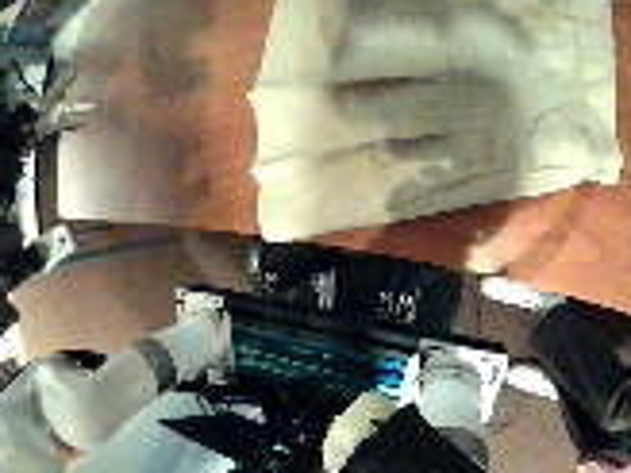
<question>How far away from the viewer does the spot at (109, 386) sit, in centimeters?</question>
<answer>31.2</answer>
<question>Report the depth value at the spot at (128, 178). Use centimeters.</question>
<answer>50.7</answer>
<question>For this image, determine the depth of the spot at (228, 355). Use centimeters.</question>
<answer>50.5</answer>
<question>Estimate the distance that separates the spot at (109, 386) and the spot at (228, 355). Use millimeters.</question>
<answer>230</answer>
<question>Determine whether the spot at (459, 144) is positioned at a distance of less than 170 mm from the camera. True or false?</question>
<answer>false</answer>
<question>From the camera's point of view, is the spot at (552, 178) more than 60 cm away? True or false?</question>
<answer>false</answer>
